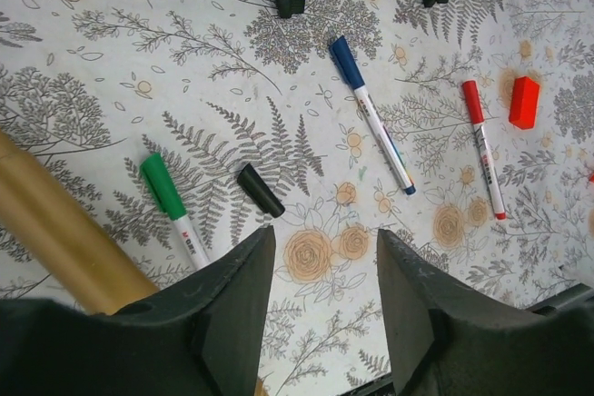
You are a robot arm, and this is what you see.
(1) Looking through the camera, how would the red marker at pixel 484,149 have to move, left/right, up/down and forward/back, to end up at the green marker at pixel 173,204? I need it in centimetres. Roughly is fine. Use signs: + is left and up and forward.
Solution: +25, -5, -14
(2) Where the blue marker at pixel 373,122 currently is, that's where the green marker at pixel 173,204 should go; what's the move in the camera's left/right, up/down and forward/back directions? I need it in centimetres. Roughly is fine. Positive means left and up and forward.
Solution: -13, +6, +8
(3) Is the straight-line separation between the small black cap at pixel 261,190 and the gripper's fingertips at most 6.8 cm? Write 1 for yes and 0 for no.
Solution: 0
